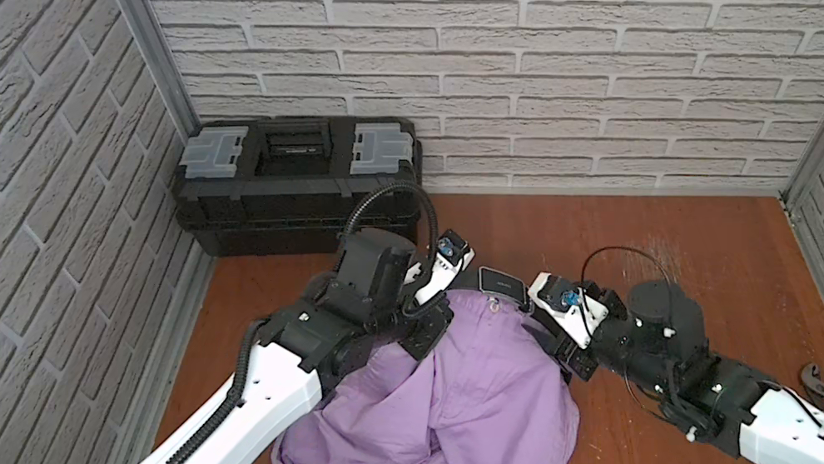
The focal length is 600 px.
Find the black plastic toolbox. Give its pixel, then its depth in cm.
(241, 187), 99.8 cm
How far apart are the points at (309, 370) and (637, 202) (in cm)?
87.8
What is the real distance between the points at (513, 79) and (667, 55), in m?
0.266
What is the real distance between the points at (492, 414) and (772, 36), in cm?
77.3
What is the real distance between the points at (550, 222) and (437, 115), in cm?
30.5
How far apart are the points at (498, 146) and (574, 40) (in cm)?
26.1
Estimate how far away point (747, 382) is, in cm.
57.6
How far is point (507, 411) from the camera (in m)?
0.842
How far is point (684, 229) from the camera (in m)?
1.172
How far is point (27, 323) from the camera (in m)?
0.736
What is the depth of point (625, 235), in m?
1.167
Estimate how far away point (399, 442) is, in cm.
77.2
